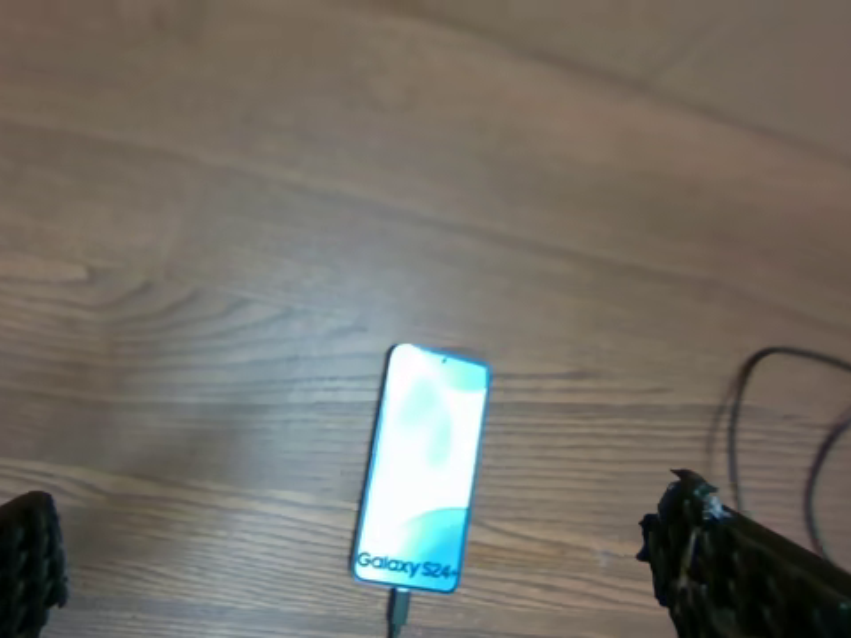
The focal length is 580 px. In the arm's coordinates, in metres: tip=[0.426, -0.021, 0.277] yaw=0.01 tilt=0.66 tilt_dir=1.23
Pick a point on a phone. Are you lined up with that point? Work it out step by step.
Phone: pixel (408, 548)
Spot straight below the gripper: (221, 441)
Offset right in the picture ≈ 0.123 m
Offset up in the picture ≈ -0.069 m
Picture right, in the arm's axes = (cos(yaw), sin(yaw)) = (cos(0.01), sin(0.01)) = (1.000, 0.010)
Picture up, in the arm's axes = (-sin(yaw), cos(yaw)) = (-0.010, 1.000)
Move = offset right · picture right + offset up · picture up = 0.123 · (1.000, 0.010) + (-0.069) · (-0.010, 1.000) = (0.124, -0.068) m
Goal = tip + move = (0.426, -0.021) + (0.124, -0.068) = (0.550, -0.089) m
Distance to move = √(0.124² + (-0.068)²) = 0.141 m
Lined up (within 0.02 m)? 0.141 ≥ 0.02, so no
